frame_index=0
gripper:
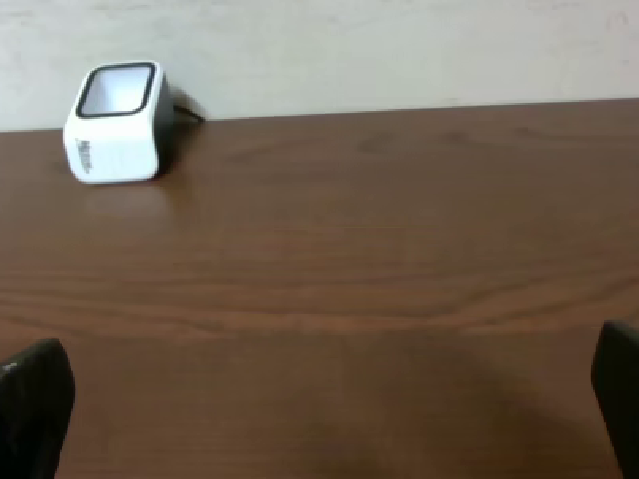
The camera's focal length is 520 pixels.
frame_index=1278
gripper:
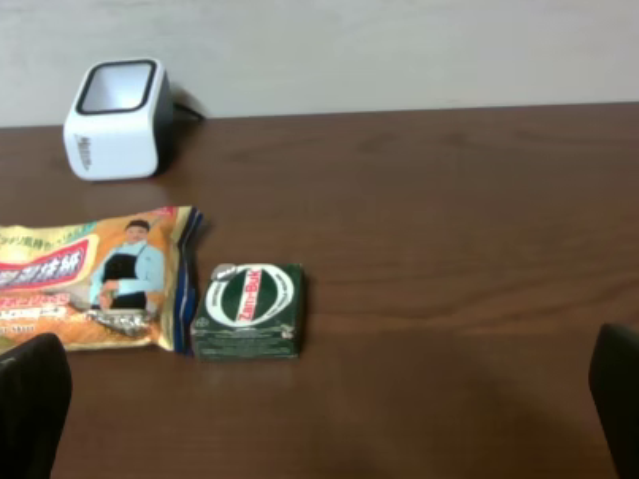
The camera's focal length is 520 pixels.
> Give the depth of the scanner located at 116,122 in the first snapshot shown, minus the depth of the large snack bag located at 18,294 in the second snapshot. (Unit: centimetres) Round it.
17 centimetres
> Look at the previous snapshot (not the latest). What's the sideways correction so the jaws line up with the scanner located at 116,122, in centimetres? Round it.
Left: 19 centimetres
